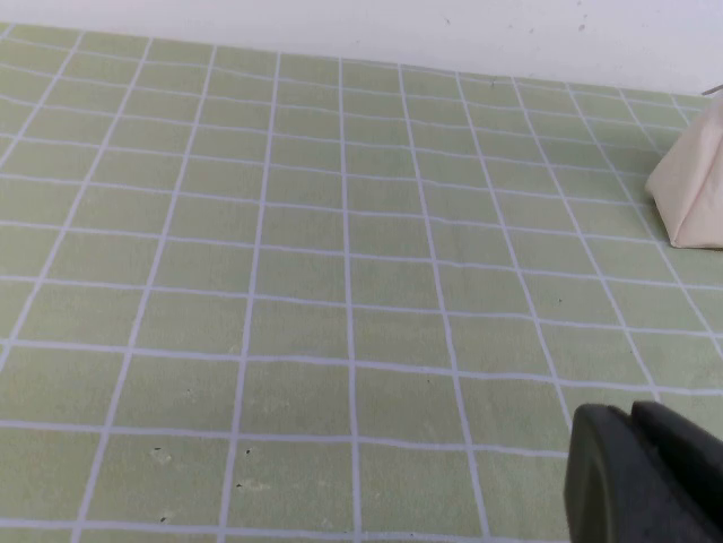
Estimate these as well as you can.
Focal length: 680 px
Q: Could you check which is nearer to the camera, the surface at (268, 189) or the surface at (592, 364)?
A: The surface at (592, 364)
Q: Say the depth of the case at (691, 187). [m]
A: 0.405 m
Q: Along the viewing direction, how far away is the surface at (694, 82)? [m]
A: 0.618 m
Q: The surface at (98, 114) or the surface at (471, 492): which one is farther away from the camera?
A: The surface at (98, 114)
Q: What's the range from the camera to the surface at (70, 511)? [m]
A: 0.239 m
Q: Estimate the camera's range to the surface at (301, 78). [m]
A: 0.521 m
